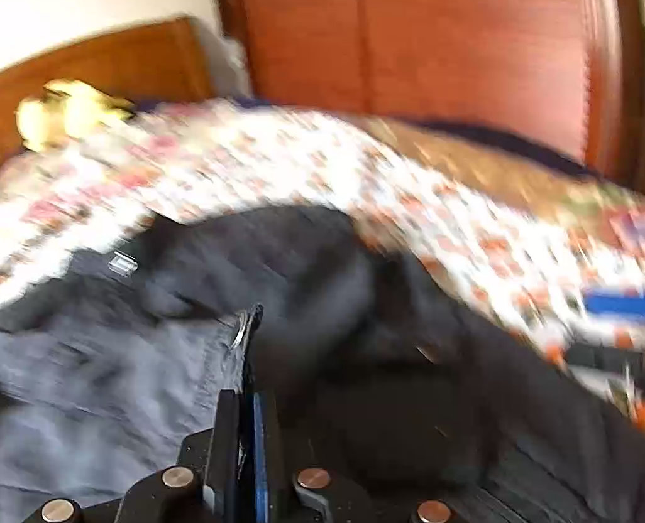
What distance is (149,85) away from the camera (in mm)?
1502

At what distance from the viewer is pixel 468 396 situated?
0.796ft

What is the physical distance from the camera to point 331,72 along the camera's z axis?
3.767 feet

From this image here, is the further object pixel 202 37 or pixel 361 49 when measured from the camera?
pixel 202 37

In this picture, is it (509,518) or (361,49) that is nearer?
(509,518)

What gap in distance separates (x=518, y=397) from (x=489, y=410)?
28 millimetres

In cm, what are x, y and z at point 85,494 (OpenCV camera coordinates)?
(-15.4, 15.6, 19.0)

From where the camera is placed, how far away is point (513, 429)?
0.213m

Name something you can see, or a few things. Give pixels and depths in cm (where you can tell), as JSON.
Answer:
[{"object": "snap", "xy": [241, 336]}, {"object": "jacket", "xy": [106, 377], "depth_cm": 28.0}]

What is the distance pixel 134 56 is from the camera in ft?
4.712

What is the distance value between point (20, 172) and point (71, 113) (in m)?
0.312

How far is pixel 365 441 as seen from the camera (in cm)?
21.6

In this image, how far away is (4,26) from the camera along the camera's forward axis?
3.432 feet

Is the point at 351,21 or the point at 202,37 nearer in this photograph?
the point at 351,21

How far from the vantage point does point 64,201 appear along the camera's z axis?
0.770 metres

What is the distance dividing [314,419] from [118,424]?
147 millimetres

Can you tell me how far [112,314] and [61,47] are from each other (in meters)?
1.602

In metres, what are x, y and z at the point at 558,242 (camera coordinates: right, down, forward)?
(0.301, -0.033, 0.427)
